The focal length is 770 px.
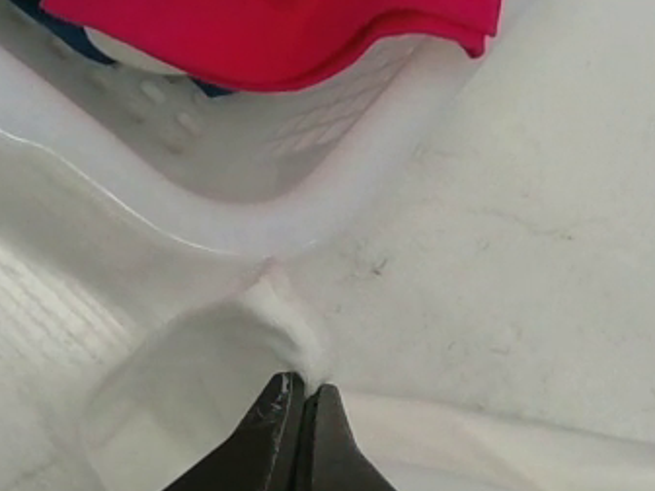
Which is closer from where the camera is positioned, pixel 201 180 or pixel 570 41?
pixel 201 180

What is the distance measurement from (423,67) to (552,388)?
16.8 cm

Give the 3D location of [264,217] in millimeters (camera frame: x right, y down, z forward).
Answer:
(-14, -6, 172)

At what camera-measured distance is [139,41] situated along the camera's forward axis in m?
0.193

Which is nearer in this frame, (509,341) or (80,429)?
(80,429)

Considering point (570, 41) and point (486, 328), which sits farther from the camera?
point (570, 41)

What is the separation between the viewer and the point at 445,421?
28.9cm

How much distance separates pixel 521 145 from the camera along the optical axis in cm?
32.0

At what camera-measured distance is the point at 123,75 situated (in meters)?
0.271

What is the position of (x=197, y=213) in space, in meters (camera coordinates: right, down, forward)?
(-0.028, -0.007, 0.168)

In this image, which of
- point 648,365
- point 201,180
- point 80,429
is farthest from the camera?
point 648,365

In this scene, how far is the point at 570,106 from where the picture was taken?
0.331 meters

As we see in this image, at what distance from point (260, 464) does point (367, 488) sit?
1.6 centimetres

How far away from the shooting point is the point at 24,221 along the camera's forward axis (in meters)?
0.254

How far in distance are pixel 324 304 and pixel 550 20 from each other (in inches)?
6.36

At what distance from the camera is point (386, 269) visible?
11.49 inches

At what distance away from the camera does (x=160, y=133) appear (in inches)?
10.68

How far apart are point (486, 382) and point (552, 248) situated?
0.209ft

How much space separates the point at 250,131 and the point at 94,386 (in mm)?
105

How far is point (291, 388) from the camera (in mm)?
134

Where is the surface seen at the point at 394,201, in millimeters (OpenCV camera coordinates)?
(26, -16, 298)

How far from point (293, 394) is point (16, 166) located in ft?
0.546

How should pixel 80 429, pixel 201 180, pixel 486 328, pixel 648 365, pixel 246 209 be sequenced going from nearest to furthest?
pixel 246 209, pixel 80 429, pixel 201 180, pixel 486 328, pixel 648 365
